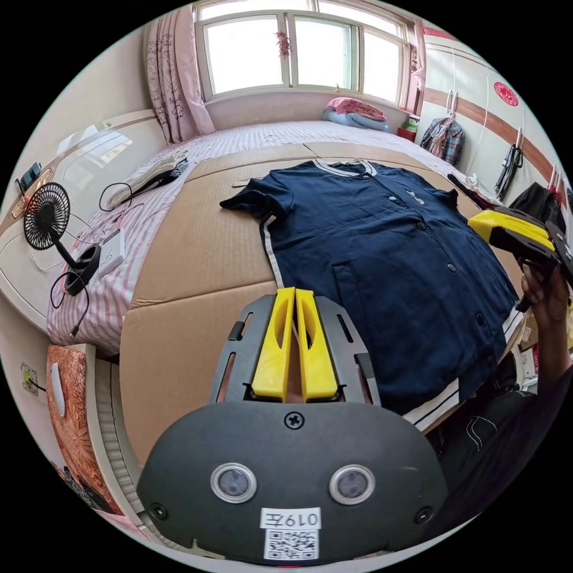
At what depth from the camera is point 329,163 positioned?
0.597m

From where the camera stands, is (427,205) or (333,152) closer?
(427,205)

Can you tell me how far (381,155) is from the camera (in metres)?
0.759

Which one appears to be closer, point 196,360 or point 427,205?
point 196,360

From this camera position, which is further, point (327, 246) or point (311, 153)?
point (311, 153)

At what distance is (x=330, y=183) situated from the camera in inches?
18.87

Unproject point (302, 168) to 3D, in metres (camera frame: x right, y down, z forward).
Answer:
(0.049, -0.479, 0.561)

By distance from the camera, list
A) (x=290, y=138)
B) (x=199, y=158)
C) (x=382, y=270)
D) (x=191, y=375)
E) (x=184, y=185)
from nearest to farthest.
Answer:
(x=191, y=375), (x=382, y=270), (x=184, y=185), (x=199, y=158), (x=290, y=138)

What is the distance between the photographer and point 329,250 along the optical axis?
320 mm

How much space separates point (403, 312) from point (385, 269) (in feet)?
0.290

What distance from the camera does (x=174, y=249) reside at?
1.200 ft

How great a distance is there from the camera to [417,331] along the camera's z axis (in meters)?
0.227

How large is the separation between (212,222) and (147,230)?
29.8cm

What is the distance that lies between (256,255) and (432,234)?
458mm

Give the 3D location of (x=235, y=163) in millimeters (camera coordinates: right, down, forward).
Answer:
(-270, -626, 669)

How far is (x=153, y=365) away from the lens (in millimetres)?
221

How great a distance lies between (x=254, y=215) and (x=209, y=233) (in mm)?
125

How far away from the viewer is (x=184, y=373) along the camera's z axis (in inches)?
8.60

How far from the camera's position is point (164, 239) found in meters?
0.395

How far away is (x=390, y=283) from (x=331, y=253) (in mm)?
124

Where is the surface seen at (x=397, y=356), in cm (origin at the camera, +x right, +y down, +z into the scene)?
(16.4, 10.1, 21.3)

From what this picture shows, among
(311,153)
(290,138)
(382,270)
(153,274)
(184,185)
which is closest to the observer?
(382,270)

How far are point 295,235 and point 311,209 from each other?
111mm
